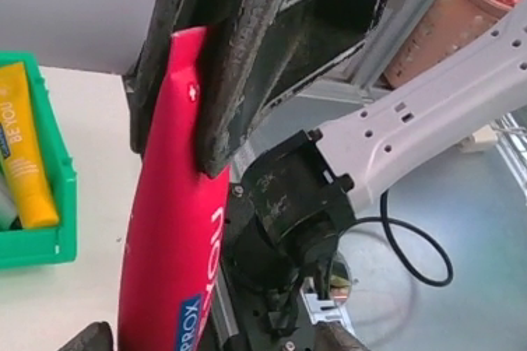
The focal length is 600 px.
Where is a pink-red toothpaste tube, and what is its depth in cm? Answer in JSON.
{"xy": [179, 207], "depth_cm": 12.0}
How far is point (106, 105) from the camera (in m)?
0.626
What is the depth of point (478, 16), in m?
0.729
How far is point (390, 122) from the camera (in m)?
0.450
